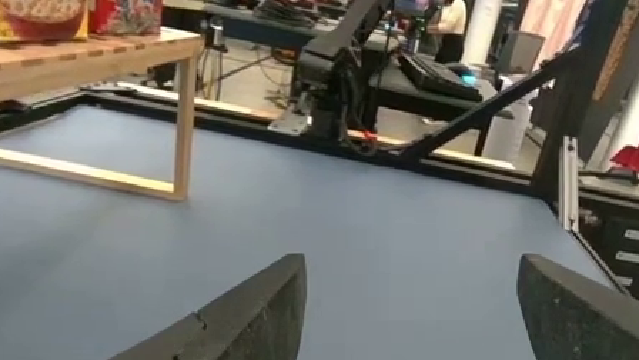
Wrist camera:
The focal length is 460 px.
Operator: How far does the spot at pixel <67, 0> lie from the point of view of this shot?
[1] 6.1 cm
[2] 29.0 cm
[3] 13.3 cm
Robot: 2
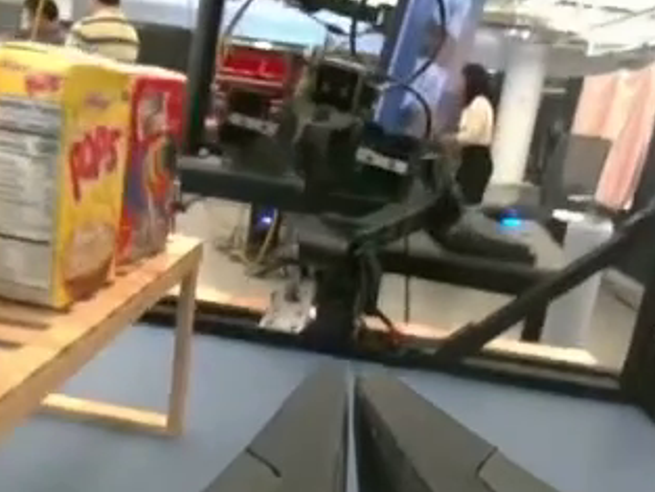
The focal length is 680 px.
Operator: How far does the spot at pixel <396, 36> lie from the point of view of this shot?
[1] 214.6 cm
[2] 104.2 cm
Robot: 2
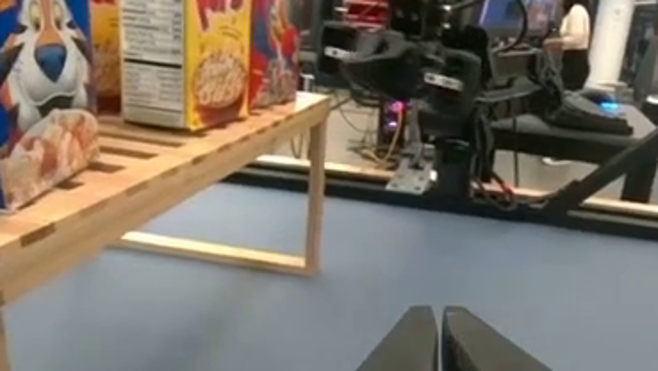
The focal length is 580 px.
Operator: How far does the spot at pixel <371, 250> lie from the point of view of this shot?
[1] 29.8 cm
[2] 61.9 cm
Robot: 2
